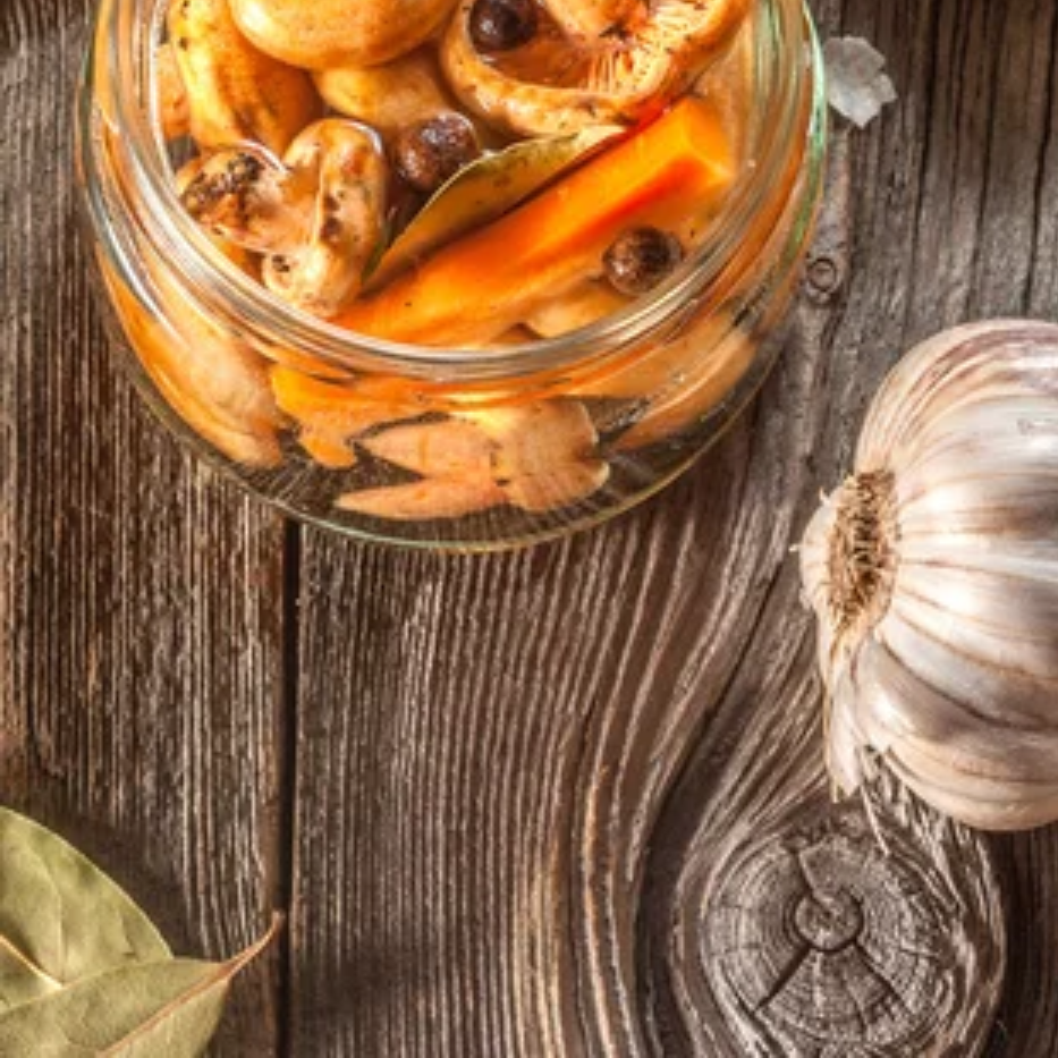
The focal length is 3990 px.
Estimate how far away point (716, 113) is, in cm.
44.5
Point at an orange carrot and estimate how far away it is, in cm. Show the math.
Pixel: (556, 233)
Edge pixels: (362, 331), (726, 134)
Size in pixels = √((726 − 362)² + (331 − 134)²) = 414 px
True size ≈ 4.5 cm
Depth = focal length × true size ÷ size in pixels = 3990 × 4.5 ÷ 414 = 43.4 cm
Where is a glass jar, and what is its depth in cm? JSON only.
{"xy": [386, 382], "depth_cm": 43.4}
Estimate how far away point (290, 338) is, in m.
0.431
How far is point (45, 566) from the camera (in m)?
0.498
